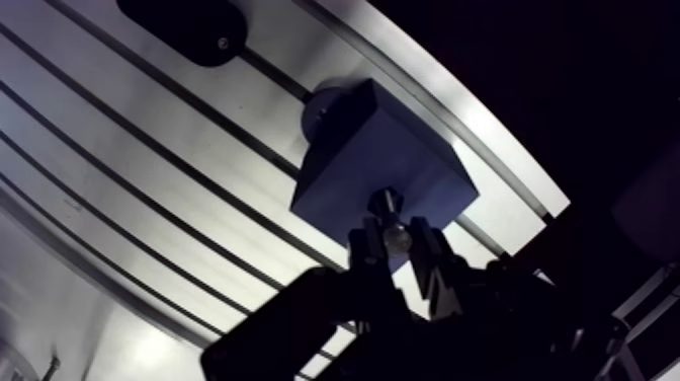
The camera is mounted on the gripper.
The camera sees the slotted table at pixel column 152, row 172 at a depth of 0.286 m.
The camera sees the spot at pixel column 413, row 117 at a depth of 0.227 m.
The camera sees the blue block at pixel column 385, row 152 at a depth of 0.190 m.
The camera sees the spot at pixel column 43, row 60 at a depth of 0.246 m.
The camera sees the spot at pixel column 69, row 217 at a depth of 0.316 m.
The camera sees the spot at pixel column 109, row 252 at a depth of 0.332 m.
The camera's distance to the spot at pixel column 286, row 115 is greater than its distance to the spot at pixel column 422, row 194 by 0.058 m.
